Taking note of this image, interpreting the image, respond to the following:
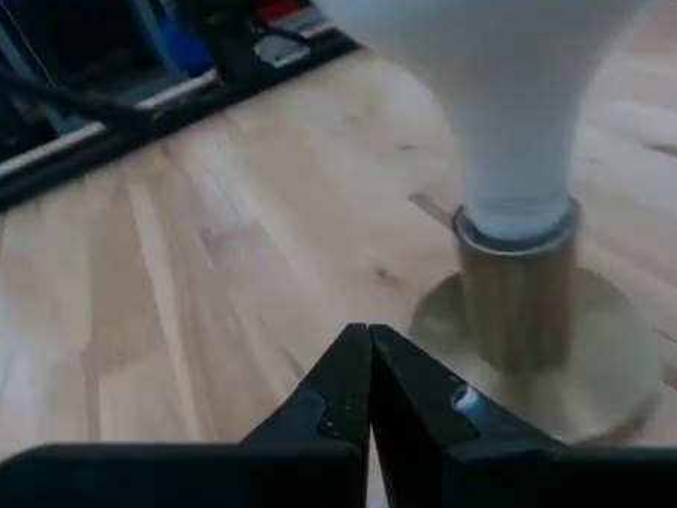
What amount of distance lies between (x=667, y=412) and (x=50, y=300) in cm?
35.4

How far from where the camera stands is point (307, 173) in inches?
14.36

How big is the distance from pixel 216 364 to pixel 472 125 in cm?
17.9

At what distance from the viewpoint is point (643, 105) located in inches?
12.66

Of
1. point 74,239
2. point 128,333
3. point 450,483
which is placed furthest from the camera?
point 74,239

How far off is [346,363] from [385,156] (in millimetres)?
288

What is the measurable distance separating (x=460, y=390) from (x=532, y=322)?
0.10 meters

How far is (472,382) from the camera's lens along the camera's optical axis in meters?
0.19

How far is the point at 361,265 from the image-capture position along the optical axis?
0.27 meters

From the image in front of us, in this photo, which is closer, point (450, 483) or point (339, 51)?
point (450, 483)

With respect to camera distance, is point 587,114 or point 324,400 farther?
point 587,114

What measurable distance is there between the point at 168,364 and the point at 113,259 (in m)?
0.13

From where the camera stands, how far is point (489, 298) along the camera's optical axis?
0.16 metres

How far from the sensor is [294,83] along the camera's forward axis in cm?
51.9

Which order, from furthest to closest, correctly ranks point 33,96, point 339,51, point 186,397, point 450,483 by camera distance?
point 339,51 → point 33,96 → point 186,397 → point 450,483

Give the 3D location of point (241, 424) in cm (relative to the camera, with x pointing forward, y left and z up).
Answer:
(21.3, 4.3, -7.6)

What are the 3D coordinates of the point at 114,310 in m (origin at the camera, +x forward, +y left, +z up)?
(0.298, 0.141, -0.036)

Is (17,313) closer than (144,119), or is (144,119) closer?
(17,313)

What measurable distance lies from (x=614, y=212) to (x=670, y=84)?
144 mm

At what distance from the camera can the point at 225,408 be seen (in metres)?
0.22

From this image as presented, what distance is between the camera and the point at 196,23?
20.08 inches

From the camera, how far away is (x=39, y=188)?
471 millimetres

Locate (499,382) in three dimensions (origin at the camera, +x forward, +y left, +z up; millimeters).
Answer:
(182, -60, -48)
